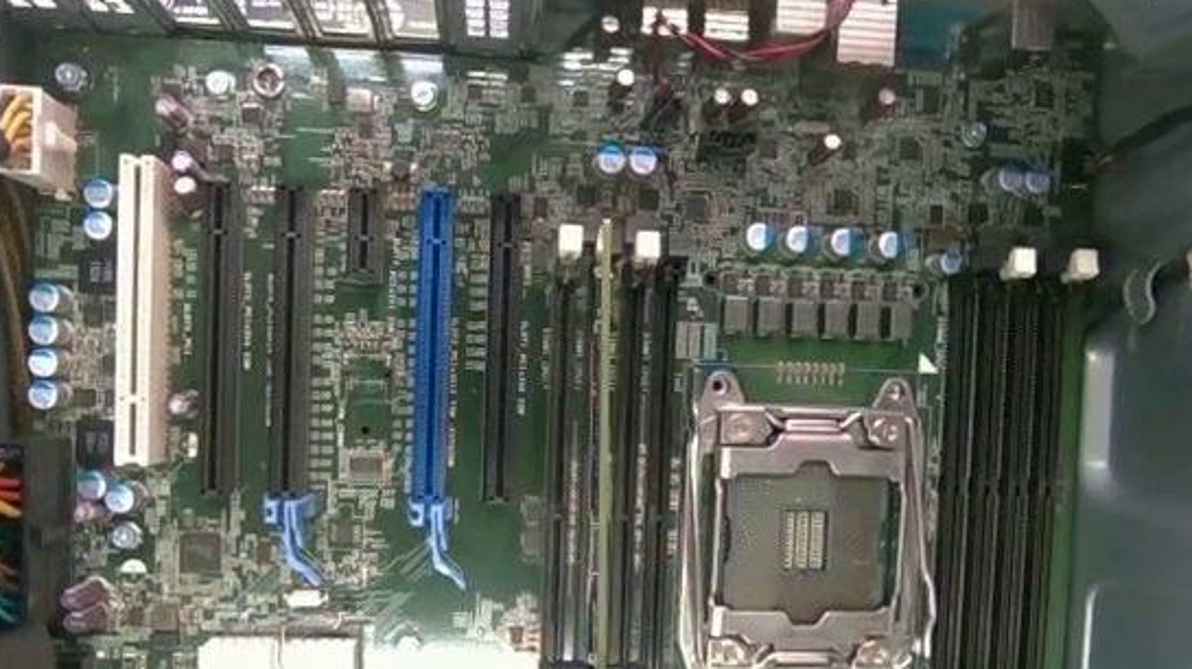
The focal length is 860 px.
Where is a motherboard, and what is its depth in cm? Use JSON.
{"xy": [460, 374], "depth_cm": 26.0}
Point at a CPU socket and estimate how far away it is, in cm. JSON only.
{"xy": [805, 562], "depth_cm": 26.9}
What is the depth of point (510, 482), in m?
0.259
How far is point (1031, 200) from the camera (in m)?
0.274
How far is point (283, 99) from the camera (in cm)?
25.2
